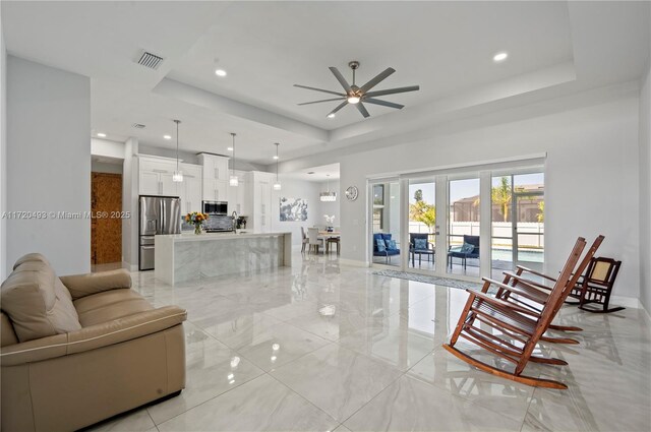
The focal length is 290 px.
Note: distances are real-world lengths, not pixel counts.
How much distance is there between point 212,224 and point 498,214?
7015 mm

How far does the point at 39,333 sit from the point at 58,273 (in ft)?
8.60

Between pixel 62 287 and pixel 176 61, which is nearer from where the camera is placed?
pixel 62 287

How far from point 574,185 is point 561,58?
5.92ft

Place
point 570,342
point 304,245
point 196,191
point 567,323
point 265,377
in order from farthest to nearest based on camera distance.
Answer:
point 304,245
point 196,191
point 567,323
point 570,342
point 265,377

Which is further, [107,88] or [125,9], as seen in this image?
[107,88]

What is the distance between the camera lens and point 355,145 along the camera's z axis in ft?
23.8

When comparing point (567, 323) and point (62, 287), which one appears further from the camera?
point (567, 323)

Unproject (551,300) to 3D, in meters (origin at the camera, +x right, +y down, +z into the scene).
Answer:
(1.67, 0.62, 2.15)

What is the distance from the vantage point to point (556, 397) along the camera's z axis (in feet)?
6.39

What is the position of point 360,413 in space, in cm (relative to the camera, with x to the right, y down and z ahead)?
(22, 121, 179)

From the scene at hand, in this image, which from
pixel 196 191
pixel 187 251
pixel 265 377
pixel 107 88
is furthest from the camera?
pixel 196 191

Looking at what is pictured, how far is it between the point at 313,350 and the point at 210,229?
6.44 metres

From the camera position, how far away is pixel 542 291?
3.00m

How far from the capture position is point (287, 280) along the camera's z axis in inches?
217

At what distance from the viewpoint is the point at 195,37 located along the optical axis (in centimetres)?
298

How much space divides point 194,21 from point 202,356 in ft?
10.0

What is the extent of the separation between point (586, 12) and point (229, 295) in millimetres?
5178

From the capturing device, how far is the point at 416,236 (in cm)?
641

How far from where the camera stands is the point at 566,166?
442cm

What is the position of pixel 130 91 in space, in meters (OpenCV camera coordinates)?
(-2.83, -1.80, 4.23)

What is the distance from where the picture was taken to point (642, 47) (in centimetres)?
309

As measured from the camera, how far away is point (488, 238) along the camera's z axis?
5359 millimetres
